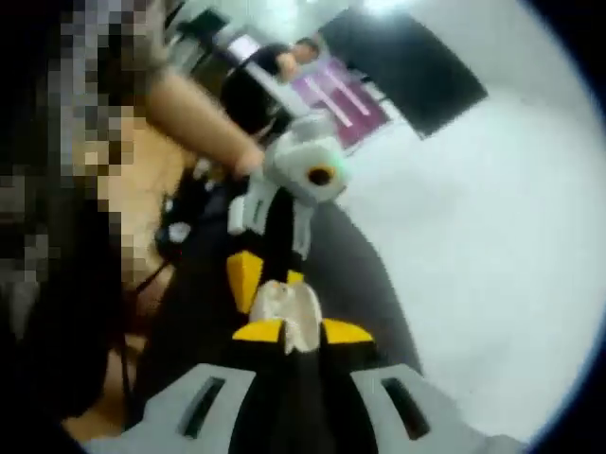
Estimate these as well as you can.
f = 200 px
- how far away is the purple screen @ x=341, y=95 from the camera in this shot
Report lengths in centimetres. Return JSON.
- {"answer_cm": 59.1}
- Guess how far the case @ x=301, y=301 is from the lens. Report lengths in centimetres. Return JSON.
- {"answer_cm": 15.4}
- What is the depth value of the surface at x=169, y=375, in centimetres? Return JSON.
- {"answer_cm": 7.6}
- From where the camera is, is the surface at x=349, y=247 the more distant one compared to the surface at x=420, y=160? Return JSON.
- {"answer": false}
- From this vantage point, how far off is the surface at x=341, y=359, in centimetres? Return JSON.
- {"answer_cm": 6.9}
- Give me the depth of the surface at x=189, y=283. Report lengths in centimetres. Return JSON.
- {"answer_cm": 13.4}
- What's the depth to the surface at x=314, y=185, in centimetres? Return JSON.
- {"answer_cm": 19.0}
